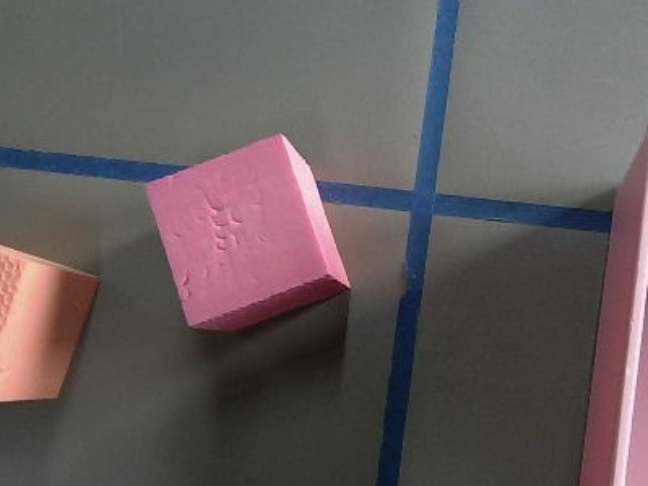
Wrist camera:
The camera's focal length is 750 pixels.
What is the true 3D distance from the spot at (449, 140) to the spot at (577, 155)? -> They're about 6.0 cm apart.
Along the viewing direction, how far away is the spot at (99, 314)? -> It's roughly 37.3 cm from the lens.
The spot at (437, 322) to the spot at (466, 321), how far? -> The distance is about 1.4 cm.
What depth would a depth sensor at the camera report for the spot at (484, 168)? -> The camera is 35.0 cm from the spot at (484, 168).
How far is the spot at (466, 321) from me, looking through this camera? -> Somewhere near 34.1 cm.
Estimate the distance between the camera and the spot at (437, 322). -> I'd estimate 34.3 cm.
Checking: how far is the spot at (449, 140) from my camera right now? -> The depth is 35.5 cm.
